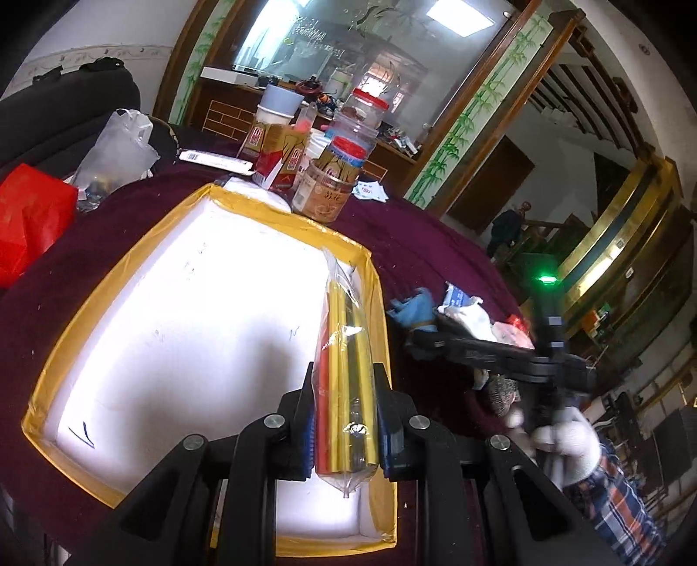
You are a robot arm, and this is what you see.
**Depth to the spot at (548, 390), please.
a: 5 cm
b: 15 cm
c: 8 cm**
b: 15 cm

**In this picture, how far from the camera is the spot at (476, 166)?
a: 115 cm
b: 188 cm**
a: 115 cm

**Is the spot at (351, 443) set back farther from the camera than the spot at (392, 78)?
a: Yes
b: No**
b: No

